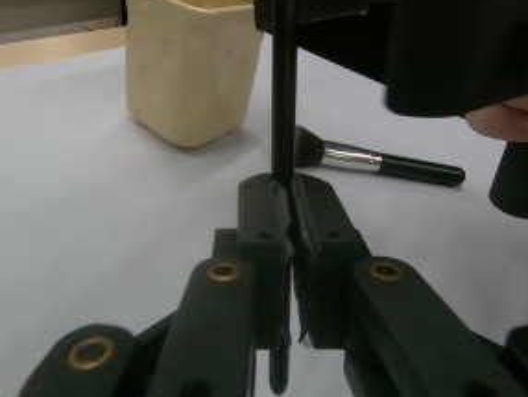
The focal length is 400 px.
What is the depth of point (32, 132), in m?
0.292
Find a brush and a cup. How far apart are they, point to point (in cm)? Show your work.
Brush: at (318, 152), depth ≈ 31.6 cm
Cup: at (192, 36), depth ≈ 25.3 cm
Difference in the image plane ≈ 11.5 cm
Depth difference = 31.6 − 25.3 = 6.3 cm
Distance = √(difference in the image plane² + depth difference²) = √(11.5² + 6.3²) = 13.1 cm
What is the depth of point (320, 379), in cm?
18.7
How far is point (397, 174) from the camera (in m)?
0.331
